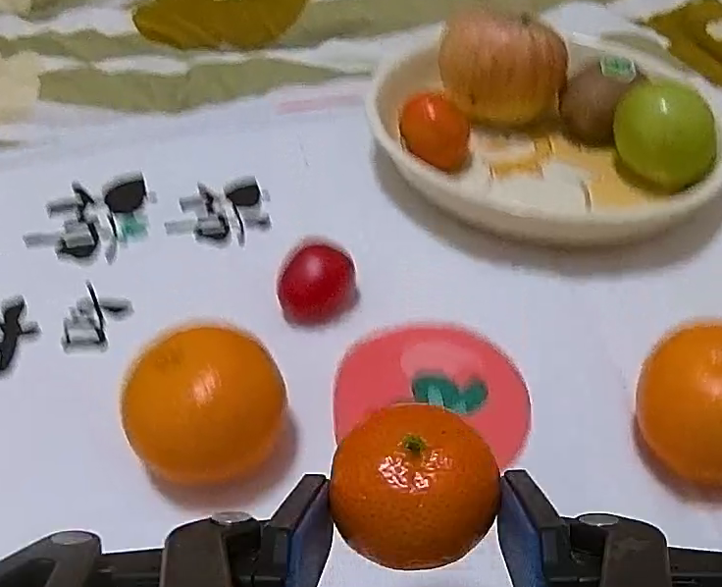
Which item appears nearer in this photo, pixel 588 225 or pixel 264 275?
pixel 588 225

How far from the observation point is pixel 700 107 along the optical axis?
33.8 cm

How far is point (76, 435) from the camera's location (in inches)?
10.60

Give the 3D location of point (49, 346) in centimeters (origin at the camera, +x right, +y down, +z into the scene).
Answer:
(-13.8, 2.2, 30.3)

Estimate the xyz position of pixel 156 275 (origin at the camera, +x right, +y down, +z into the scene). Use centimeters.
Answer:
(-9.5, -0.9, 33.3)

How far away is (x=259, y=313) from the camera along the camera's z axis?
313 millimetres

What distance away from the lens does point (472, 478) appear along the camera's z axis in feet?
0.444

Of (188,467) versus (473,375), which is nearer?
(188,467)

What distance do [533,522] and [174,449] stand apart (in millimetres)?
147

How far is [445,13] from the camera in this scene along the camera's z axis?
86.8cm

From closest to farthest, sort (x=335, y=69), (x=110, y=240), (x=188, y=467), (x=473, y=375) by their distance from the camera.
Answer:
(x=188, y=467), (x=473, y=375), (x=110, y=240), (x=335, y=69)

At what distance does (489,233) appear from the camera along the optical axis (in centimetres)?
34.5

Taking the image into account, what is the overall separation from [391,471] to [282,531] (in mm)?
29

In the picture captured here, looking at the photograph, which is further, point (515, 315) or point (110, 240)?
point (110, 240)

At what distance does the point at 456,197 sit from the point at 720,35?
0.767m

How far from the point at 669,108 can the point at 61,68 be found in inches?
30.33

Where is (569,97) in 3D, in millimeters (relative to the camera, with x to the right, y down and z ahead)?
(113, -108, 380)

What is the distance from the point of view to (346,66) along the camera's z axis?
33.00 inches

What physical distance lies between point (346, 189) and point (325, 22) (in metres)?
0.581

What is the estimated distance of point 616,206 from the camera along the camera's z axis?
1.149ft

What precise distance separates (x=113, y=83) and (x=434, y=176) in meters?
0.640

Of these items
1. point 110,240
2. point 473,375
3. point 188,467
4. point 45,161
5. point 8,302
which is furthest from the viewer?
point 45,161

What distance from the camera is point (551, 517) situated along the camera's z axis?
0.113 metres
